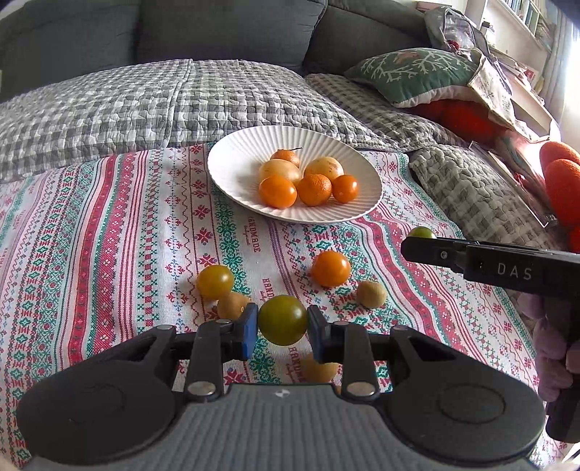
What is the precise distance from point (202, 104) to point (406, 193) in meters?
0.35

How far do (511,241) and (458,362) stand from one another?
0.37 metres

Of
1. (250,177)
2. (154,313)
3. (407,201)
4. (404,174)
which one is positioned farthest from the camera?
(404,174)

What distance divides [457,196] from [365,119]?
27.0cm

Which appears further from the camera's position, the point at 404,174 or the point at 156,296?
the point at 404,174

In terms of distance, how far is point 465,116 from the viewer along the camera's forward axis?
1.602 ft

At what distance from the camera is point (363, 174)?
13.28 inches

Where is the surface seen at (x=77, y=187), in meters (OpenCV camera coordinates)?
(-0.275, -0.081, 0.280)

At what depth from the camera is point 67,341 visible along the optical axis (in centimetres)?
15.8

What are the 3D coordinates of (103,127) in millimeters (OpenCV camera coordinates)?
(-266, -179, 307)

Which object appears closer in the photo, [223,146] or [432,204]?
[223,146]

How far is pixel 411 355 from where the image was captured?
7.4cm

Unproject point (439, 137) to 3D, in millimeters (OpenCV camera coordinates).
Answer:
(342, -239, 477)

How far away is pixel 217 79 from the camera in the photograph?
0.51 m

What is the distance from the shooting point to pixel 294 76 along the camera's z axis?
67.8 cm

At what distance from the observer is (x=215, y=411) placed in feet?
0.18

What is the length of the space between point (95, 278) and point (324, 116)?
16.33 inches

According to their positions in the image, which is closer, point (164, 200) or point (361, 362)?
point (361, 362)

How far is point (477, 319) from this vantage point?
241 mm

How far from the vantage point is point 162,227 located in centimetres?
25.2

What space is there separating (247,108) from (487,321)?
454 mm

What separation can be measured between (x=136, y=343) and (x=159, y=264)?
15.7 cm

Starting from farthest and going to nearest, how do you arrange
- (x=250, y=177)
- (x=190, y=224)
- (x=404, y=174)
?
(x=404, y=174), (x=250, y=177), (x=190, y=224)
